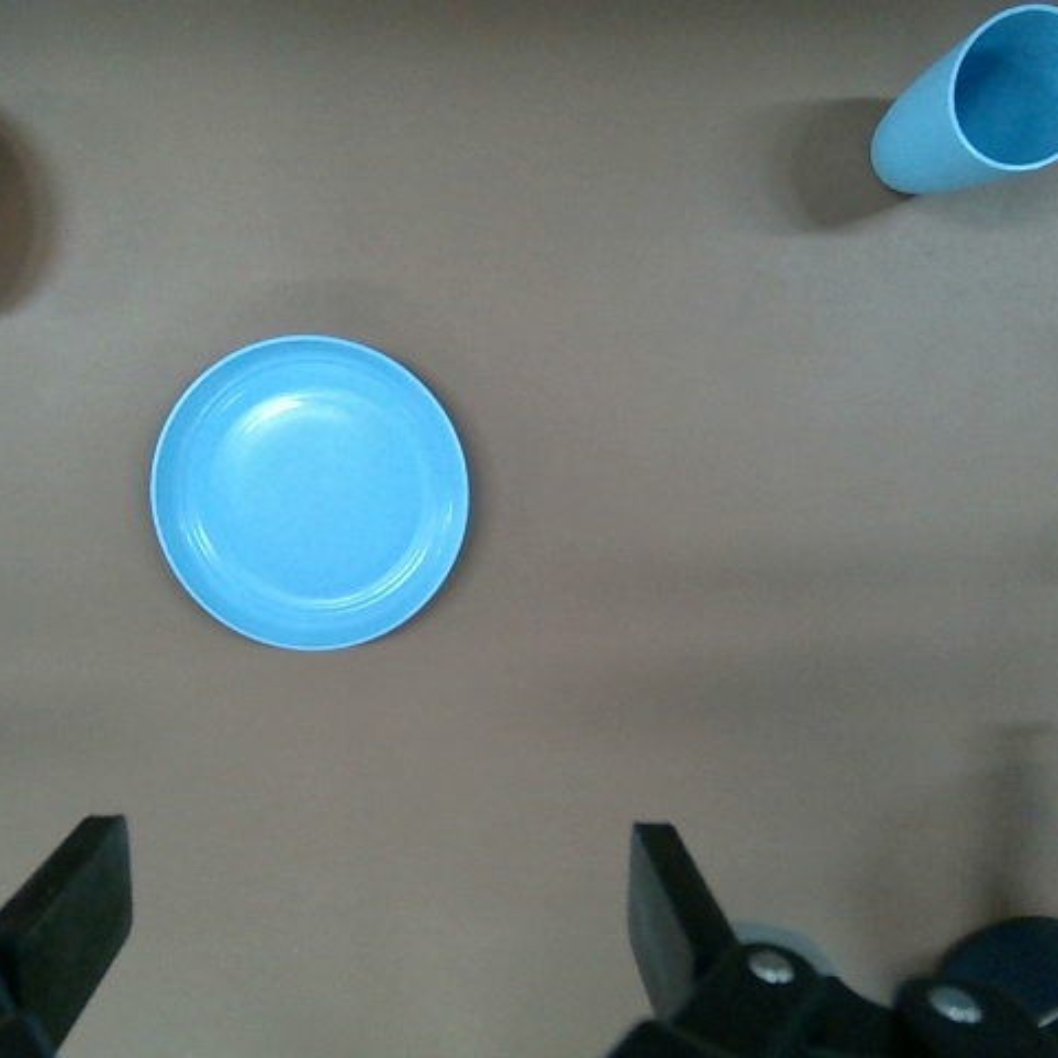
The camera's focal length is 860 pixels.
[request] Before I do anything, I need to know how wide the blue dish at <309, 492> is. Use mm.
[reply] 202 mm.
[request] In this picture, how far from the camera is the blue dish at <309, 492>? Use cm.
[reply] 55.1 cm.
